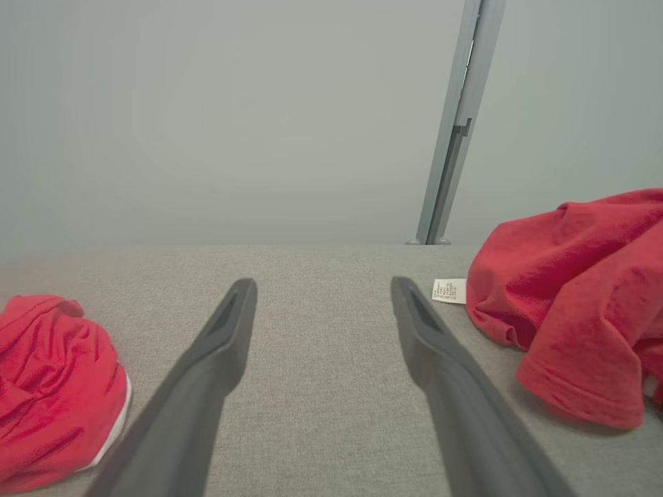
- In terms of distance to the camera, which is greater: the spot at pixel 420,465 or the spot at pixel 330,377?
- the spot at pixel 330,377
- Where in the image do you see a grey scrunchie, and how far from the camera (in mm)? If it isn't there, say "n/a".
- n/a
- From where this photo was taken, how far away is the garment at 598,297? If it isn't there, say "n/a".
- approx. 194mm
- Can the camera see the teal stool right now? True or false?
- false
- Depth to the spot at pixel 211,223, please.
- approx. 682mm
